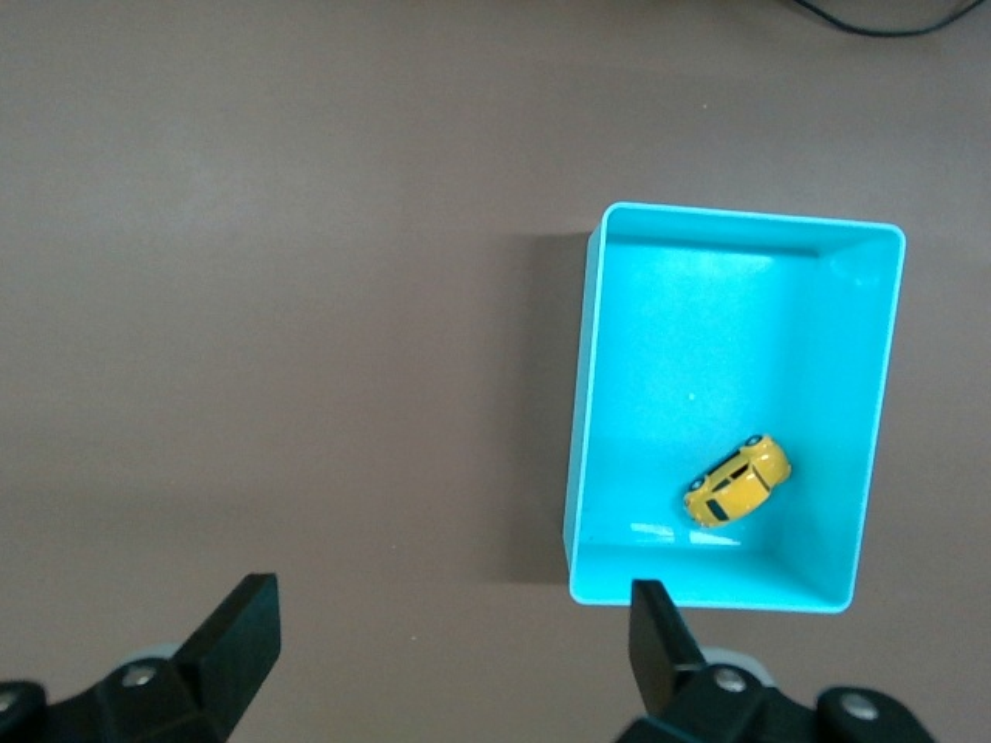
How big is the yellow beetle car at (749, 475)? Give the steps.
Actual size: about 10.4 cm
Opposite edges: (694, 518), (782, 450)
Apparent size = sqrt((782 - 694)^2 + (518 - 450)^2) = 111 px
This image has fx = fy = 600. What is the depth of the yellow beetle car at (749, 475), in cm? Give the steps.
Depth = focal length * actual size / apparent size = 600 * 10.4 / 111 = 56.2 cm
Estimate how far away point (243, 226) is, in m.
0.533
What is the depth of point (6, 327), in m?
0.533
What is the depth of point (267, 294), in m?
0.541
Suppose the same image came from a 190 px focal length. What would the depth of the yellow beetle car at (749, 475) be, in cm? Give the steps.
Depth = focal length * actual size / apparent size = 190 * 10.4 / 111 = 17.8 cm
